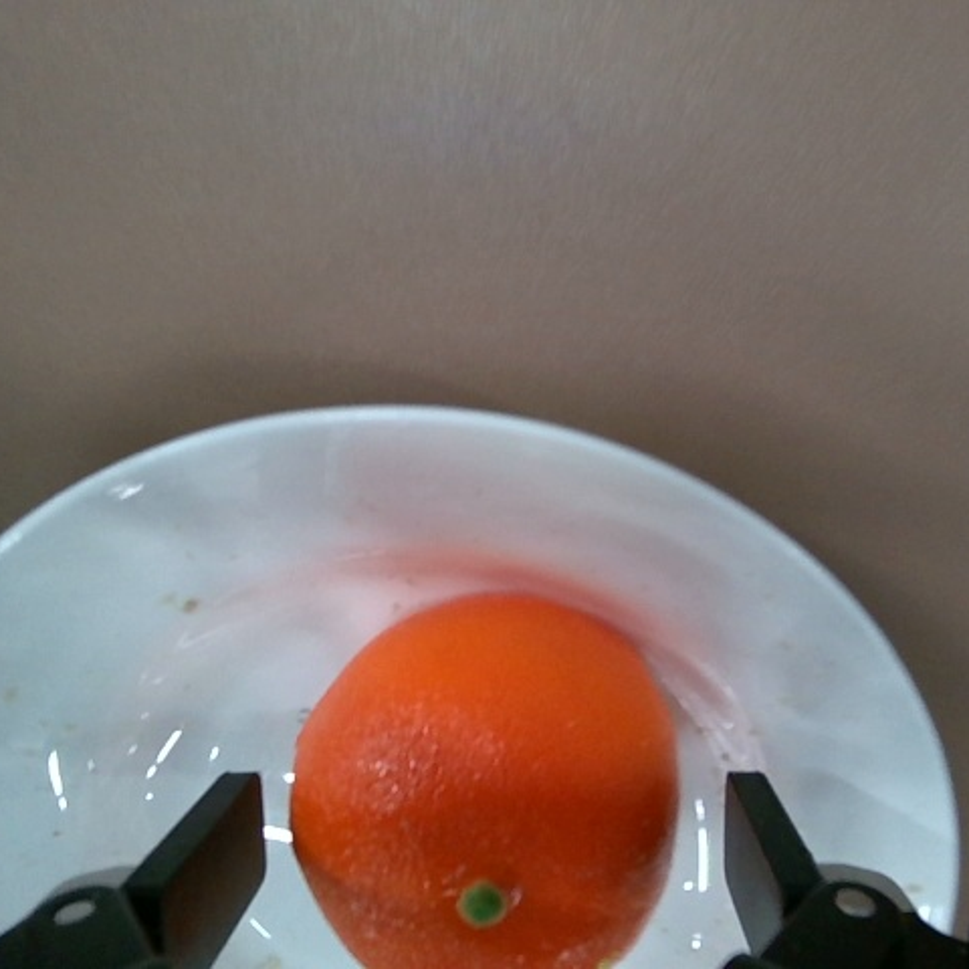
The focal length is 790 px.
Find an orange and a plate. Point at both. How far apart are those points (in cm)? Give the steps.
Orange: pixel (487, 786), depth ≈ 12.9 cm
Plate: pixel (142, 644), depth ≈ 16.5 cm
Gap across the image ≈ 7.8 cm
Depth gap = 16.5 - 12.9 = 3.6 cm
Total distance = sqrt(gap across the image^2 + depth gap^2) = sqrt(7.8^2 + 3.6^2) = 8.6 cm
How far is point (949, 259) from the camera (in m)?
0.16
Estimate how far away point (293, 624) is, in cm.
17.0
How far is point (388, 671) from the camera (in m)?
0.14
